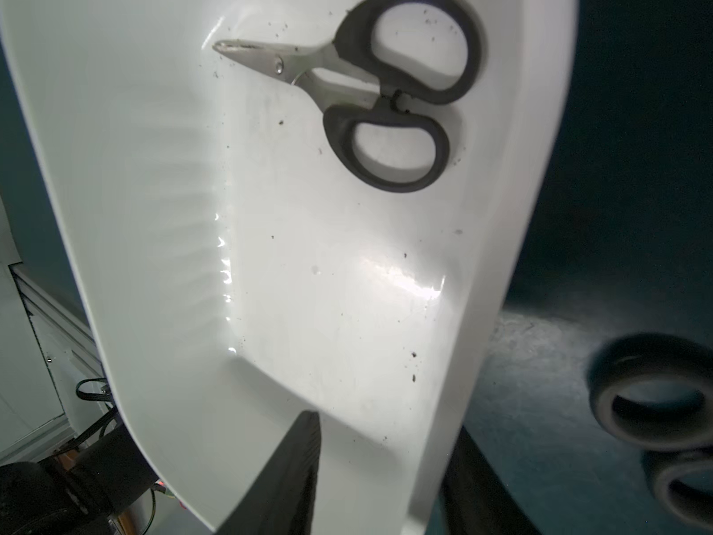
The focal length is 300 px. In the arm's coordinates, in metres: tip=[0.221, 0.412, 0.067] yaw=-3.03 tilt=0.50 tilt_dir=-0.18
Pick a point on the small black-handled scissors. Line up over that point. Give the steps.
Small black-handled scissors: at (375, 92)
Where the gripper would land: (423, 351)
Gap right in the picture ≈ -0.023 m
Gap up in the picture ≈ 0.099 m
Picture right, in the arm's axes = (cos(yaw), sin(yaw)) = (cos(-3.03), sin(-3.03)) = (-0.994, -0.111)
Picture up, in the arm's axes = (-sin(yaw), cos(yaw)) = (0.111, -0.994)
Move = gap right · picture right + gap up · picture up = -0.023 · (-0.994, -0.111) + 0.099 · (0.111, -0.994) = (0.034, -0.096) m
New position = tip + move = (0.221, 0.412) + (0.034, -0.096) = (0.255, 0.316) m
Distance to move = √(0.034² + (-0.096)²) = 0.102 m
Lined up before the move (within 0.02 m)? 0.102 ≥ 0.02, so no
